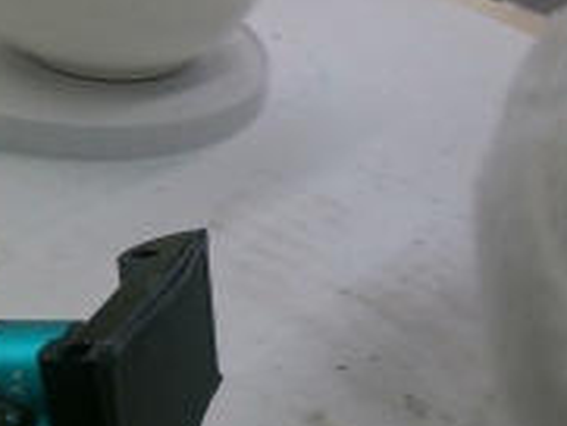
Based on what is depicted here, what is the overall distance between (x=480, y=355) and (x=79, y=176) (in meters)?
0.163

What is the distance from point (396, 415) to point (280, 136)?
16.0cm

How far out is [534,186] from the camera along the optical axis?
0.513 feet

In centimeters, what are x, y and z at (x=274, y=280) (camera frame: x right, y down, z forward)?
(-0.3, 2.4, 24.0)

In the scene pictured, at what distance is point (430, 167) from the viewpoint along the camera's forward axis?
0.323 m

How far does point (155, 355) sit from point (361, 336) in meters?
0.146

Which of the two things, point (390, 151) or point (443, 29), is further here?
point (443, 29)

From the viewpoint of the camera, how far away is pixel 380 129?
1.134 feet

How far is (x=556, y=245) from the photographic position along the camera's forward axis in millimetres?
154

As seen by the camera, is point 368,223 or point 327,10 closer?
point 368,223

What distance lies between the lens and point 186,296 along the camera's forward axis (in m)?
0.097

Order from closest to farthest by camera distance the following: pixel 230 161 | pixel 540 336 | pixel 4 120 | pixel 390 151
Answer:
pixel 540 336 < pixel 4 120 < pixel 230 161 < pixel 390 151

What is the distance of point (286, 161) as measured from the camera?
306 mm

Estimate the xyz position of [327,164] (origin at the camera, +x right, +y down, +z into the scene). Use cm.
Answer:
(2.1, -2.1, 31.0)

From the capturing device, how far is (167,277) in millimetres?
94

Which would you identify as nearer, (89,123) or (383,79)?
(89,123)

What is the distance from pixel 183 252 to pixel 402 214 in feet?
0.644

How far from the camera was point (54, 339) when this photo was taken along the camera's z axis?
80mm

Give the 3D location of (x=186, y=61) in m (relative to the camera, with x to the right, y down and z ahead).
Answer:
(-0.040, -0.064, 0.305)

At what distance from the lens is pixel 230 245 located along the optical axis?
25.2 cm

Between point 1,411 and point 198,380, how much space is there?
3.6 centimetres

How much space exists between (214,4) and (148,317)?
218mm

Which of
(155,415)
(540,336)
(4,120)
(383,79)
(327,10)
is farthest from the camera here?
(327,10)
